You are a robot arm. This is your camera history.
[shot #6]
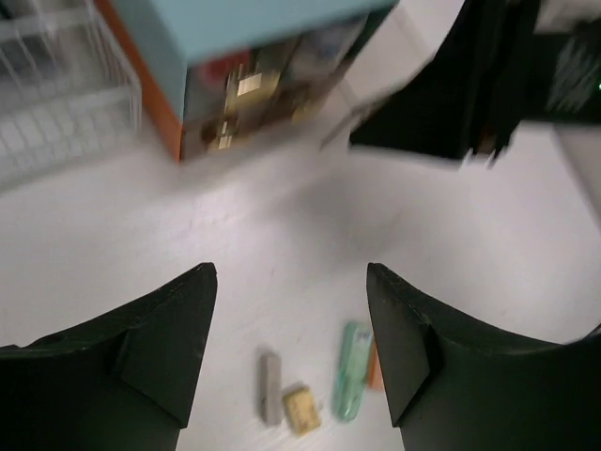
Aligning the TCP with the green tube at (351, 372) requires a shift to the right.
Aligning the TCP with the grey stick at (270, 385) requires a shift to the left.
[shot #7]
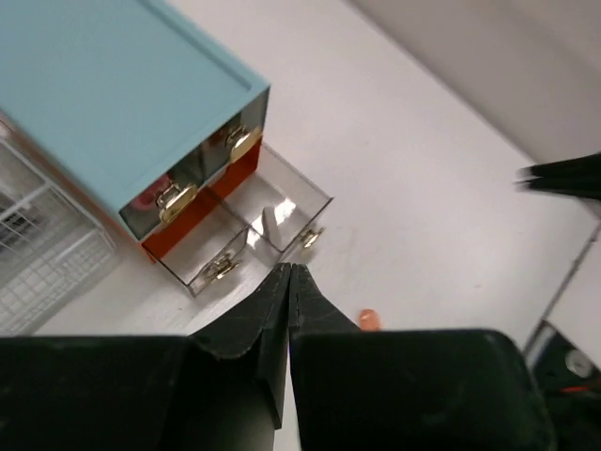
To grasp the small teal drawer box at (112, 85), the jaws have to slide left.
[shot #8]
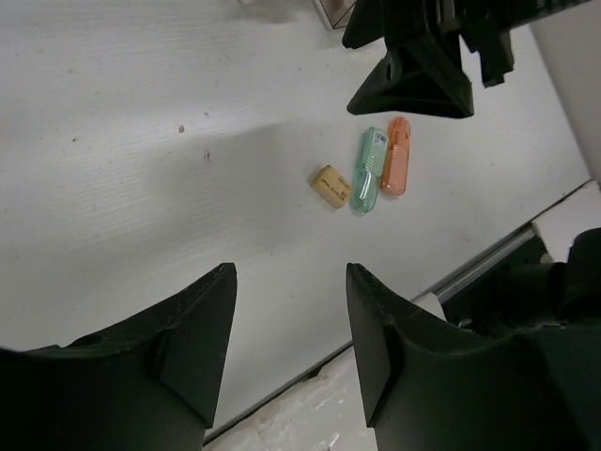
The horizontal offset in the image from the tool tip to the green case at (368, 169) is 6.6 centimetres to the right.
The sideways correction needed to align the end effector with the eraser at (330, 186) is 3.0 centimetres to the right.
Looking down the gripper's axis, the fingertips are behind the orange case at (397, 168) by 18.6 centimetres.
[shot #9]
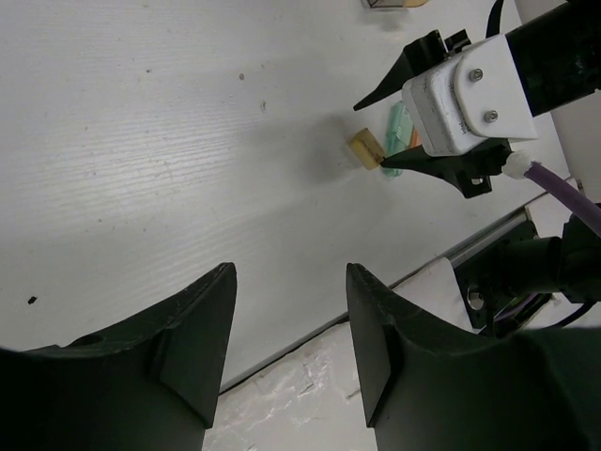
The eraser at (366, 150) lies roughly 21.7 centimetres from the fingertips.
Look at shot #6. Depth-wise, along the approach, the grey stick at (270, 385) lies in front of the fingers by 1.1 centimetres.
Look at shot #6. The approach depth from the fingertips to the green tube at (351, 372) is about 2.5 centimetres.
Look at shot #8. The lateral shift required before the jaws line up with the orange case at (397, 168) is 9.6 centimetres to the right.
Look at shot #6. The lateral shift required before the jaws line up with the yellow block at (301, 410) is 0.5 centimetres to the right.
